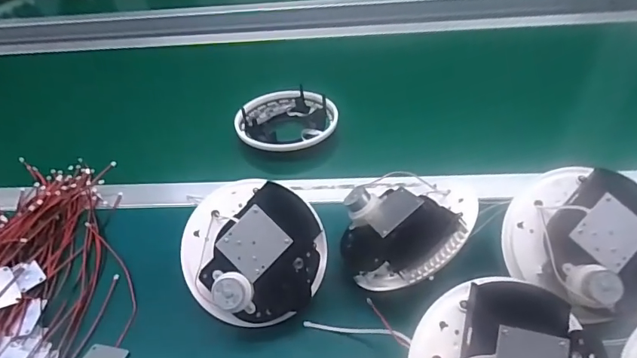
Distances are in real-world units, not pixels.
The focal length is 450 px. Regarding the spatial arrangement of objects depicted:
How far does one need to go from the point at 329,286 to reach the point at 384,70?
3.023ft

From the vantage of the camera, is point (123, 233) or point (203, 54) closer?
point (123, 233)

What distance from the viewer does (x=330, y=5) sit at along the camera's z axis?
1.168 m

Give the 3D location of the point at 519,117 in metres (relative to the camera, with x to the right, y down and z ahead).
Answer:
(0.486, -0.147, 1.114)

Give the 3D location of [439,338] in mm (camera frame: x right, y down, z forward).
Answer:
(81, 107, 298)

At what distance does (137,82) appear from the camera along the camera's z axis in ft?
3.617

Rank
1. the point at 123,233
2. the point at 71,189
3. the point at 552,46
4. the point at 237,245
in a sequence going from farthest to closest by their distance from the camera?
1. the point at 552,46
2. the point at 71,189
3. the point at 123,233
4. the point at 237,245

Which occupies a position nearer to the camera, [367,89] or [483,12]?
[483,12]

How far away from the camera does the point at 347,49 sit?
47.49 inches

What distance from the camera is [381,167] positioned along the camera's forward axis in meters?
1.287

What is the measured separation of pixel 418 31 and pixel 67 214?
0.936m

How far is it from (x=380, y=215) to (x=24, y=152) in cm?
118.8

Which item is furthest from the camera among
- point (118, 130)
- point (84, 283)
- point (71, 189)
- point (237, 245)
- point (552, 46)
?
point (118, 130)

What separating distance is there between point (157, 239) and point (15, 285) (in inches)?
5.22

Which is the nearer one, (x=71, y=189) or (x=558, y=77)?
(x=71, y=189)

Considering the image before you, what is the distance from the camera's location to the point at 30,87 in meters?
1.092

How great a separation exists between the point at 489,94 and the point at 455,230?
34.94 inches

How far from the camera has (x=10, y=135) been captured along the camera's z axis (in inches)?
47.16

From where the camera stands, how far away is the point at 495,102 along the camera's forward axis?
1138 mm

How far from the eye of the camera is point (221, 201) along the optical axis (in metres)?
0.398

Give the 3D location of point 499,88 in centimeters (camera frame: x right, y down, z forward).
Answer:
(44.1, -21.9, 112.3)

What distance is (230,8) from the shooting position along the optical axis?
115.7 cm

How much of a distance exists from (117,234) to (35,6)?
3.502 ft
